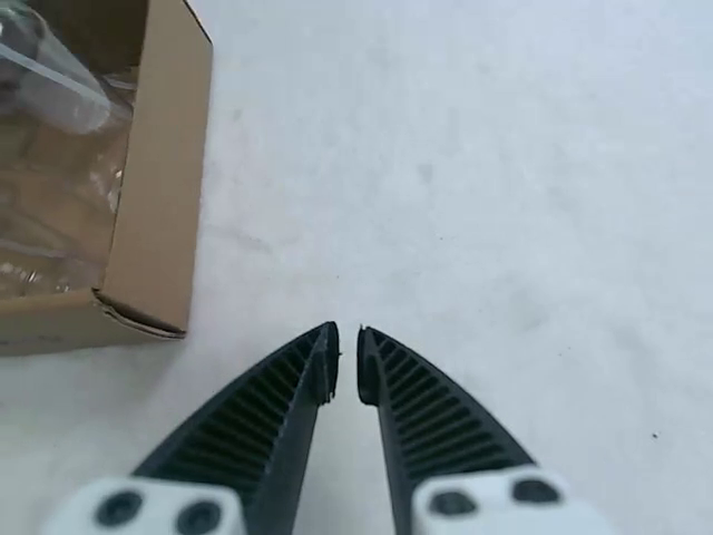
The camera is separated from the box at <156, 190> by 185 millimeters.
The estimated distance from the box at <156, 190> to point <646, 367> is 179 millimeters.
From point <136, 196> to point <244, 311> it is 58 millimeters.
From where the picture was taken, point <592, 149> is about 194 millimeters away.
Looking at point <646, 367> and point <331, 163>, the one further back is point <331, 163>.
